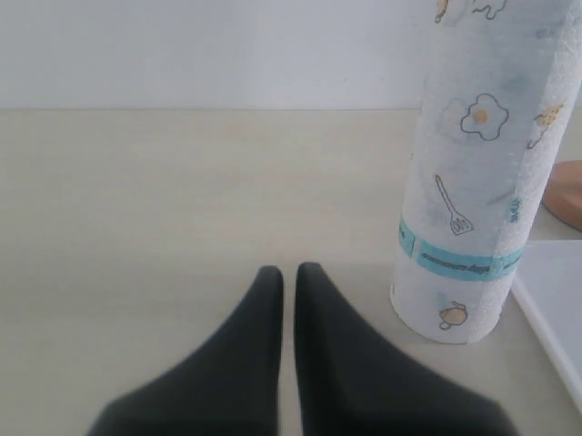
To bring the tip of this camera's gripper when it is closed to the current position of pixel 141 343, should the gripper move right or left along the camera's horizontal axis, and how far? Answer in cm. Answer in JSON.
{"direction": "left", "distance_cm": 10.6}

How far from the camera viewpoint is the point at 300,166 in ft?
1.733

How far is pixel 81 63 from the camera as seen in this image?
639 millimetres

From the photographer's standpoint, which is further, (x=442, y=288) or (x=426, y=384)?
(x=442, y=288)

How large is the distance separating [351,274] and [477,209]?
0.139 metres

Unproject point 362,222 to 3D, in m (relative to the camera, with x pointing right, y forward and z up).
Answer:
(0.071, 0.435, -0.024)

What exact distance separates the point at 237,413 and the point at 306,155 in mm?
504

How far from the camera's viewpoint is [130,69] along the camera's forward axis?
64.3 centimetres

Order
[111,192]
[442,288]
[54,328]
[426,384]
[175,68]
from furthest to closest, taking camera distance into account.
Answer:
1. [175,68]
2. [111,192]
3. [54,328]
4. [442,288]
5. [426,384]

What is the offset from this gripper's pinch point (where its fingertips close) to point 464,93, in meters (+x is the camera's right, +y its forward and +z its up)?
(0.090, 0.116, 0.087)

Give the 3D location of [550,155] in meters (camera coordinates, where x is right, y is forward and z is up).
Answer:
(0.144, 0.249, 0.023)

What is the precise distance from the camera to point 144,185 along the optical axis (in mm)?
494

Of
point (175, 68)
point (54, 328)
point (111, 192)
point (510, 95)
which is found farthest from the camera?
point (175, 68)

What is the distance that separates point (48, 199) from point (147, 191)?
0.100m

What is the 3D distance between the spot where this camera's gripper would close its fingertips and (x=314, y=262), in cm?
26.4

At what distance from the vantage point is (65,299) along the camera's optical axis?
1.159ft

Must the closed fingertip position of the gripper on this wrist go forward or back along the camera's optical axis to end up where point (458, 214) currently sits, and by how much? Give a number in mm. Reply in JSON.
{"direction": "forward", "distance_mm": 147}

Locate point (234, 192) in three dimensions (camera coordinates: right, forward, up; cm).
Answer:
(-5.9, 48.2, 0.6)

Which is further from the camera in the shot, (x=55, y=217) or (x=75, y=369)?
(x=55, y=217)

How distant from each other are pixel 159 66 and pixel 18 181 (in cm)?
24.6

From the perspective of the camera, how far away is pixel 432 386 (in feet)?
0.204

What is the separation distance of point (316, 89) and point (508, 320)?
42.6 centimetres

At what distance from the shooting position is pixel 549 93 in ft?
0.733

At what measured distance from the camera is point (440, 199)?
0.268 meters

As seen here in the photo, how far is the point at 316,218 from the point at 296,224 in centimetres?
2.2

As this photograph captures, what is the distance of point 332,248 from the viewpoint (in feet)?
1.317

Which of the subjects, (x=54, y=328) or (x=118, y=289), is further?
(x=118, y=289)
